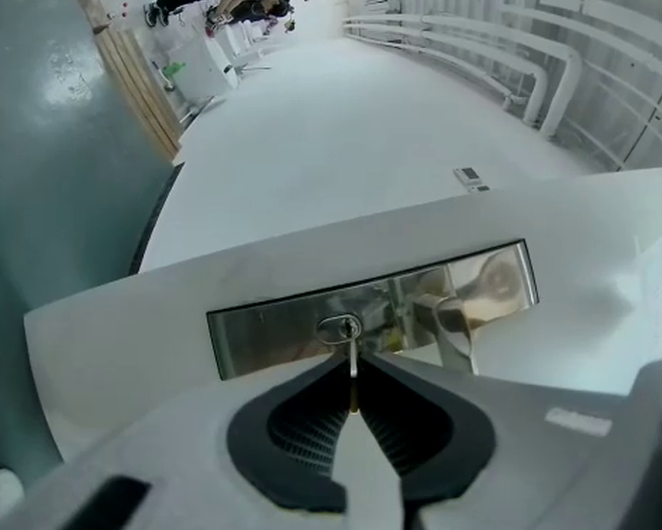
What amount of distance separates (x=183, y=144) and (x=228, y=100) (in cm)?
74.2

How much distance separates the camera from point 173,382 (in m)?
0.18

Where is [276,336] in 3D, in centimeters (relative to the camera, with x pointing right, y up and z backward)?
(-4.6, -6.0, -17.3)

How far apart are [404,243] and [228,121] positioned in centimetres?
184.3

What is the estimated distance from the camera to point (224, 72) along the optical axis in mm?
1503

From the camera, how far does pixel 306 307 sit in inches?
6.83

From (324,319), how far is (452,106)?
167.4 centimetres

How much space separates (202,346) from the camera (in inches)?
7.04

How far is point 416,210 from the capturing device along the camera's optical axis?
18.3cm

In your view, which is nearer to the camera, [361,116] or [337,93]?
[361,116]

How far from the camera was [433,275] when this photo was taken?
168mm

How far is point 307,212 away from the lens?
849 mm

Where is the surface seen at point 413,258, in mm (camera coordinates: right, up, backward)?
(71, 5, -175)

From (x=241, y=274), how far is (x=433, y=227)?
0.585 feet

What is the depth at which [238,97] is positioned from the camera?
1.63m

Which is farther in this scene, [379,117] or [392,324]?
[379,117]

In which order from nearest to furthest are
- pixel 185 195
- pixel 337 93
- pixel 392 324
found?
pixel 392 324 < pixel 185 195 < pixel 337 93

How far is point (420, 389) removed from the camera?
6.5 centimetres

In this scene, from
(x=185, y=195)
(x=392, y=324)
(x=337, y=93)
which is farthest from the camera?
(x=337, y=93)

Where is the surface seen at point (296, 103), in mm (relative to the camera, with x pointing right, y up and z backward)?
(-271, 1201, -1338)

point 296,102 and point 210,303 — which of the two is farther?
point 296,102

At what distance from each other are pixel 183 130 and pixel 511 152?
245.7 cm

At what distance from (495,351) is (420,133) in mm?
1192
